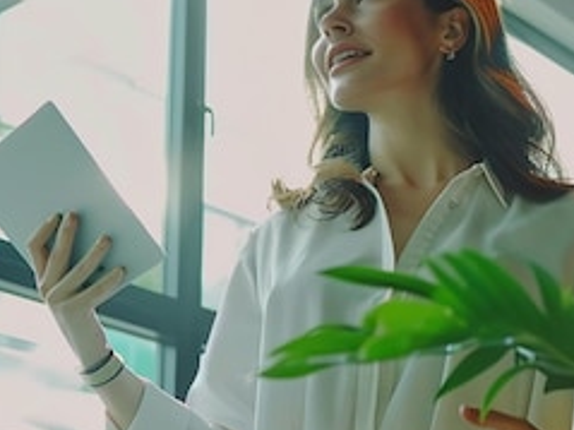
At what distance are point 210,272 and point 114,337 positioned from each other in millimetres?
446

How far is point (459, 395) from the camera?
1.41 meters

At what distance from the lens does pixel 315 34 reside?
177 centimetres

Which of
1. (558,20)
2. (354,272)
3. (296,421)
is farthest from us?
(558,20)

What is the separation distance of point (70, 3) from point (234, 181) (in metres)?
0.71

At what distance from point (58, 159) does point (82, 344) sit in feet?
0.62

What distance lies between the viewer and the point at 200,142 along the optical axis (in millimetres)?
4372

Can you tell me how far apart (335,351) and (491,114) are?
0.84m

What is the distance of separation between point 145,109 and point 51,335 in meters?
0.77

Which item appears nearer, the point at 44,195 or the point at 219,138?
the point at 44,195

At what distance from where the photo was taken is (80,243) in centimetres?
153

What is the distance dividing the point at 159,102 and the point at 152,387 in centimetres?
294

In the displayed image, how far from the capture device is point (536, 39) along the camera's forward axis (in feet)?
20.8

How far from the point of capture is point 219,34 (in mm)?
4650

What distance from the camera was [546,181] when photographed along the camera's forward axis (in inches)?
62.5

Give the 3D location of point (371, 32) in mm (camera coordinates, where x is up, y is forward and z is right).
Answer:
(201, 1640, 93)

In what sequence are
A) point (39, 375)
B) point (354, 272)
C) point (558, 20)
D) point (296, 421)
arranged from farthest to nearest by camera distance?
1. point (558, 20)
2. point (39, 375)
3. point (296, 421)
4. point (354, 272)

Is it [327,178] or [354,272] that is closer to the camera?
[354,272]

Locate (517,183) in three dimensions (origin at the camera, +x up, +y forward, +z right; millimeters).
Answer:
(34, 1583, 248)

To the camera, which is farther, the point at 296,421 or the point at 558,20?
the point at 558,20

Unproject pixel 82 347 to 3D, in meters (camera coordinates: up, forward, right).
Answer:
(-0.13, 1.50, -0.20)

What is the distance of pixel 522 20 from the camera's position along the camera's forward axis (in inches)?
246

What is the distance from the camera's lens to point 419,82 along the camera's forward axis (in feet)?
5.50
